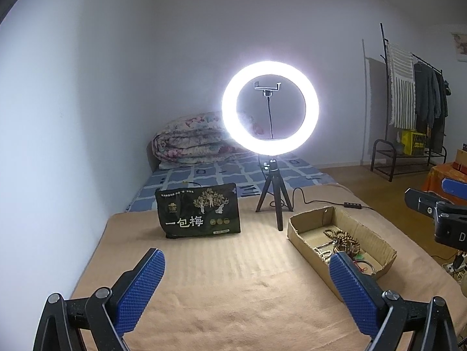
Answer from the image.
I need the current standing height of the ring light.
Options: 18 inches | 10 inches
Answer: 18 inches
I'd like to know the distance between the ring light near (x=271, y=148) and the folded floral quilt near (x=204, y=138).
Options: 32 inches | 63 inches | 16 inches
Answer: 32 inches
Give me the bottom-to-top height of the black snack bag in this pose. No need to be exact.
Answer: 5 inches.
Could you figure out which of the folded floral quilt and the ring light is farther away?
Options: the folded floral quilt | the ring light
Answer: the folded floral quilt
